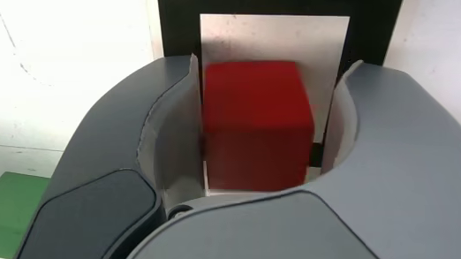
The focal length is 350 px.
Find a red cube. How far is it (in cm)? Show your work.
Position in the image: (258, 116)
Endpoints: (204, 125), (313, 125)
Size in the image = 313 - 204 = 109 px
True size: about 3.8 cm
Depth = focal length * true size / size in the image = 350 * 3.8 / 109 = 12.2 cm
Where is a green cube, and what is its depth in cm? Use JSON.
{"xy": [0, 218], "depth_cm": 20.8}
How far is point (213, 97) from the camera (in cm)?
13.4
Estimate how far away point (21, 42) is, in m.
0.17
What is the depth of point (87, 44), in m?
0.17
